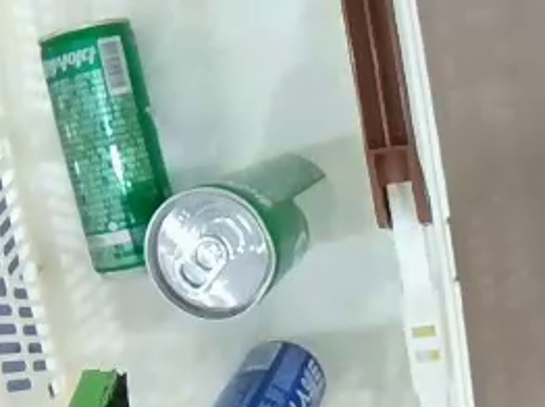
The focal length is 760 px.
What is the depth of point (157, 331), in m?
0.43
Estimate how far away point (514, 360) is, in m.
0.41
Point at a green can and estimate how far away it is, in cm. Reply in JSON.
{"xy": [227, 235], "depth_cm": 28.2}
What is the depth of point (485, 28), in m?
0.38
